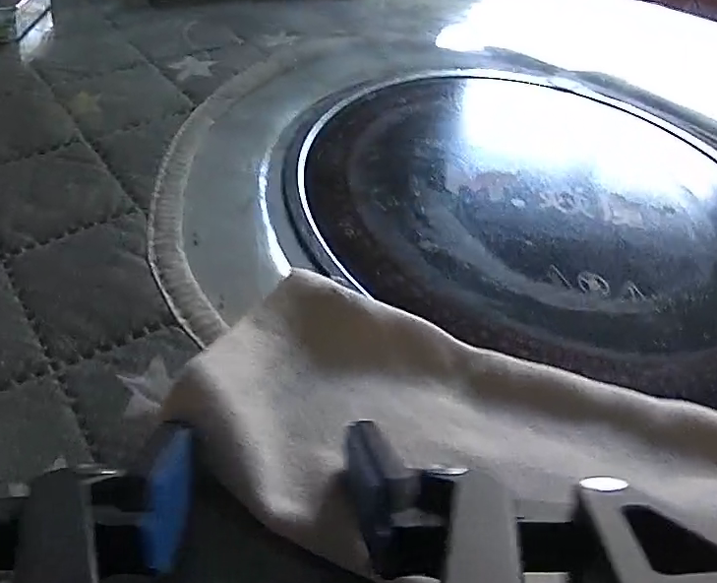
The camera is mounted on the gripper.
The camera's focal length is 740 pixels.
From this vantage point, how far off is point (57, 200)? 0.243 m
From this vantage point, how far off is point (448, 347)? 0.202 m
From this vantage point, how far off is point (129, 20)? 0.373 m
